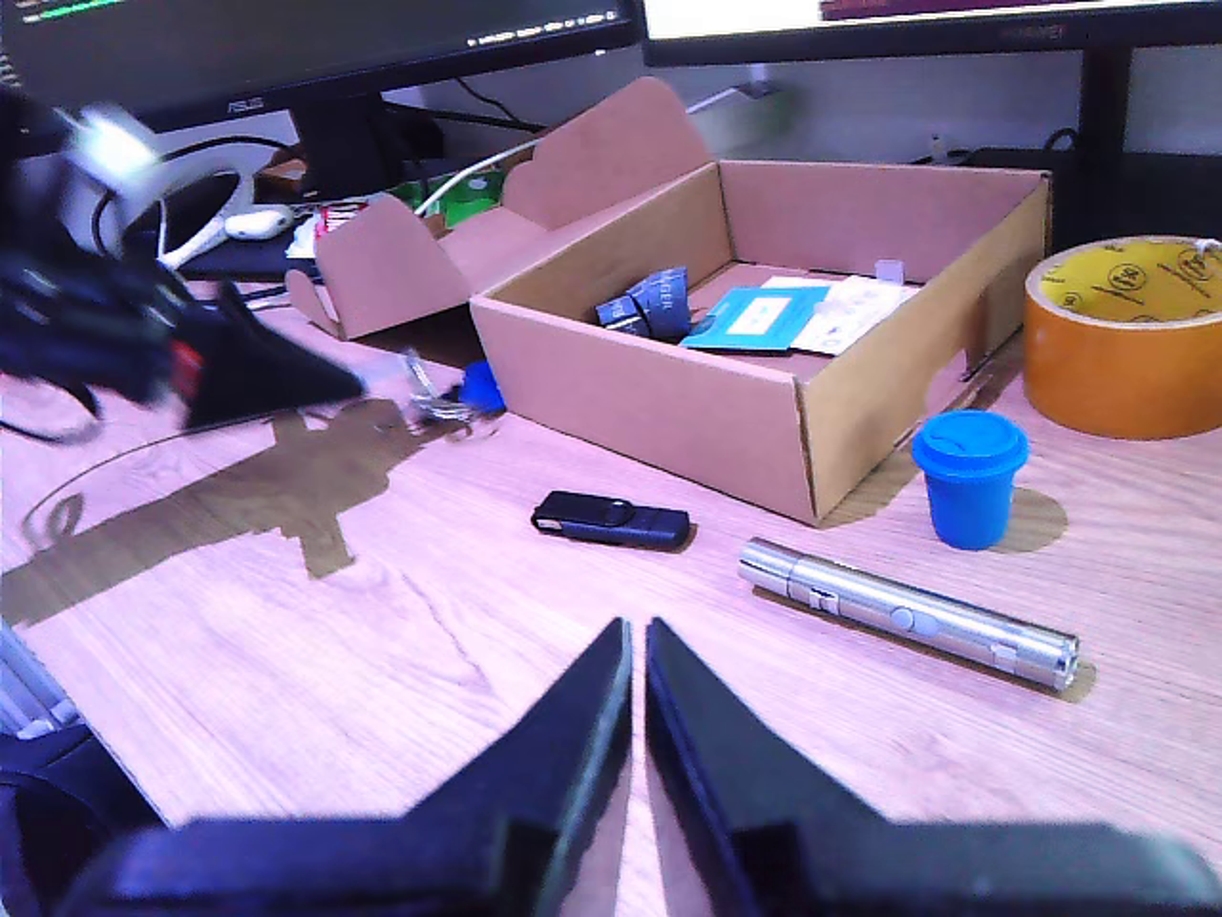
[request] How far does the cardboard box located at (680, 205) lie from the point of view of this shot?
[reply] Approximately 52.4 cm.
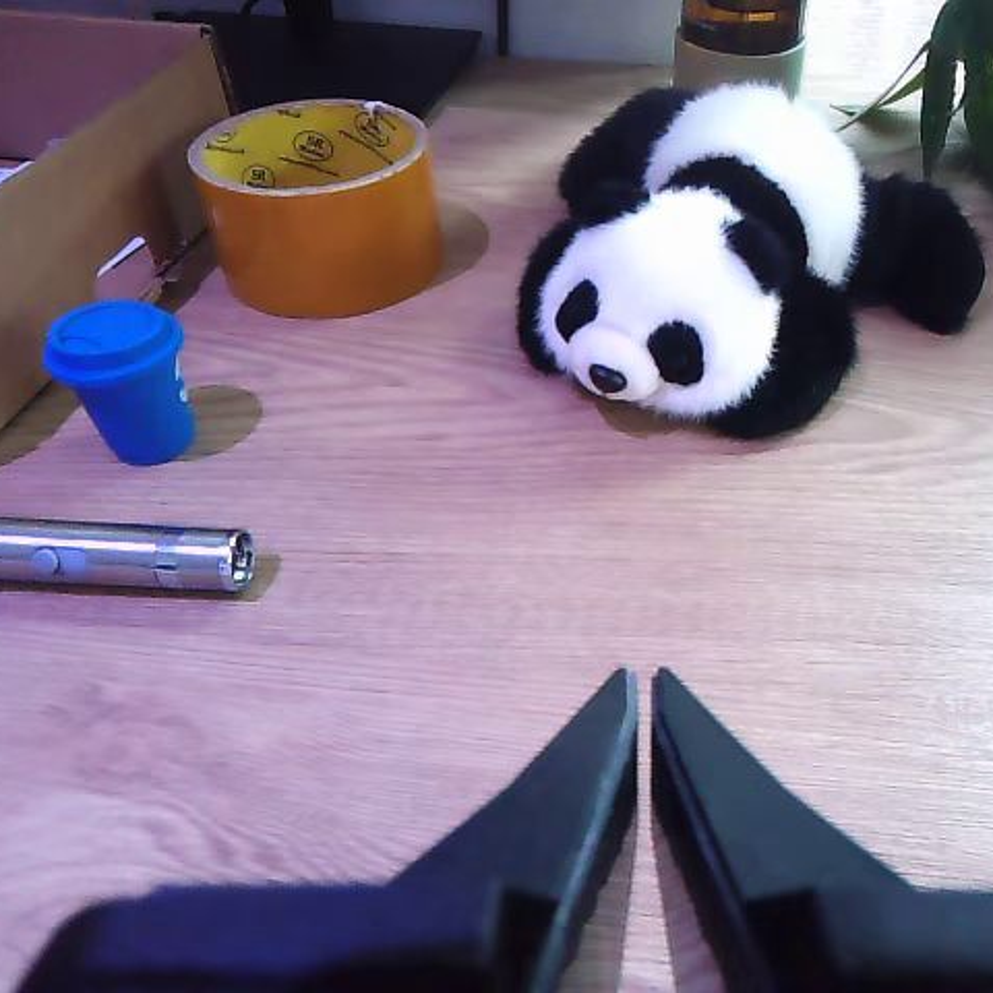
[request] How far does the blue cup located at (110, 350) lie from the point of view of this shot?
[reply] Approximately 26.7 cm.
